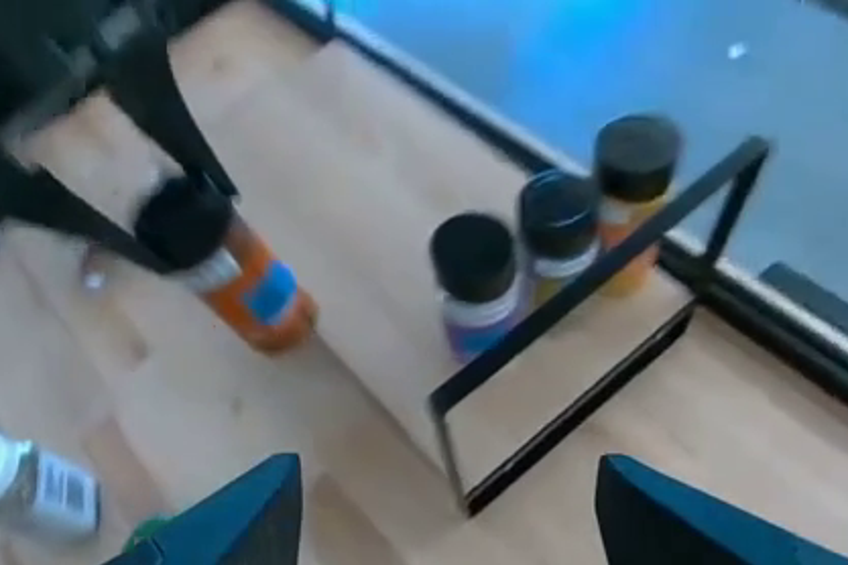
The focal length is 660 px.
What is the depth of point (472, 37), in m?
1.864
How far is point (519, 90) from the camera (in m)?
1.731
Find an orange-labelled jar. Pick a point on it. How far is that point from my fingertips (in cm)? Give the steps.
Where the fingertips would meet: at (455, 481), depth ≈ 10.9 cm
Orange-labelled jar: at (190, 226), depth ≈ 29.3 cm
Ahead = object depth − fingertip depth = 29.3 − 10.9 = 18.4 cm
Right of the fingertips ≈ -10.0 cm
Down from the fingertips ≈ -8.2 cm
Distance = √(ahead² + right² + down²) = √(18.4² + (-10.0)² + (-8.2)²) = 22.5 cm
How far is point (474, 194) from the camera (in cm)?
49.6
